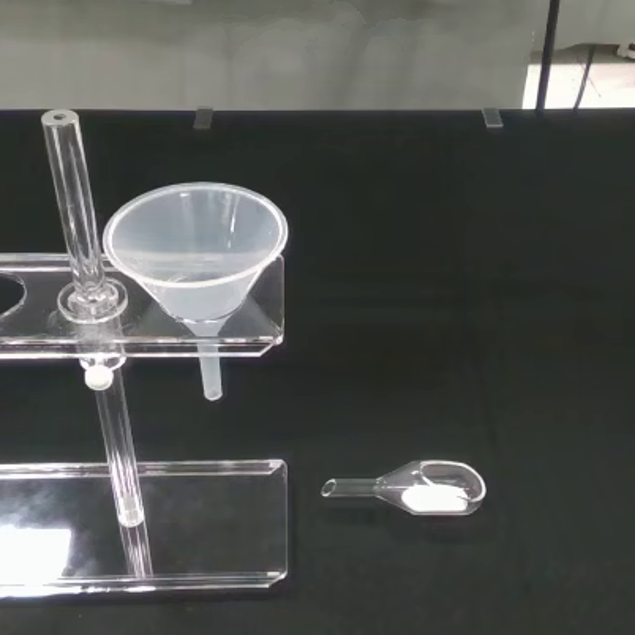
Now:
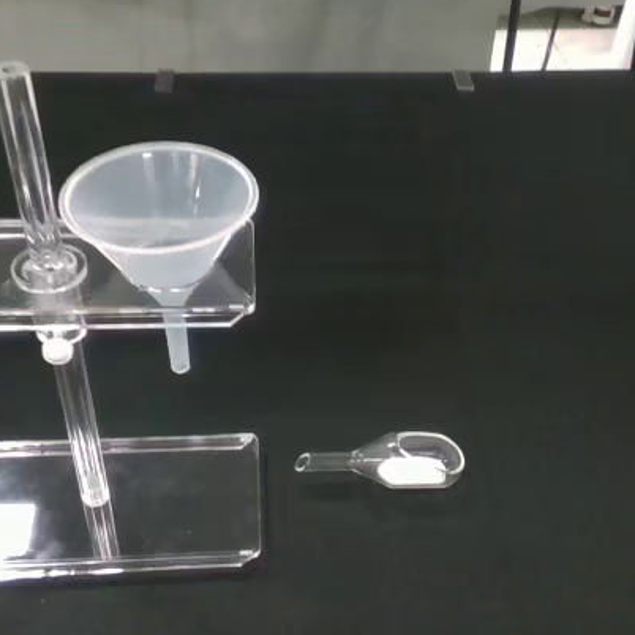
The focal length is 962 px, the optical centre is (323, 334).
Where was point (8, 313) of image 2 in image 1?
[54, 341]
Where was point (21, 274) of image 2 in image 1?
[66, 305]
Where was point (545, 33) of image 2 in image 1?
[580, 68]
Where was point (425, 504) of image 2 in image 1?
[447, 531]
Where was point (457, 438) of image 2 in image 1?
[478, 467]
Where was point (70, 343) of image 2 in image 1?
[110, 370]
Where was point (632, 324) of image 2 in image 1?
out of view
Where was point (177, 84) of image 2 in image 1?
[215, 122]
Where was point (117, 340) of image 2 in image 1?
[155, 366]
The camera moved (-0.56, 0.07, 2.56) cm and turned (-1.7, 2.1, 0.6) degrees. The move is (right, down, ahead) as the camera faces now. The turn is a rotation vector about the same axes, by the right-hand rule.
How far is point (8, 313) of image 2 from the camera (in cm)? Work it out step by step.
Same point in image 1: (54, 341)
Lens distortion: small
With the camera's turn undone = (54, 341) rotated by (1.7, -2.1, -0.6) degrees = (15, 315)
Disparity in x = 15 − 8 = 7 px, too small to triangulate
Estimated depth ≈ 44.3 cm
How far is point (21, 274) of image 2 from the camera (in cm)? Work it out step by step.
Same point in image 1: (66, 305)
Lens distortion: small
With the camera's turn undone = (66, 305) rotated by (1.7, -2.1, -0.6) degrees = (27, 279)
Disparity in x = 27 − 21 = 6 px, too small to triangulate
Estimated depth ≈ 46.2 cm
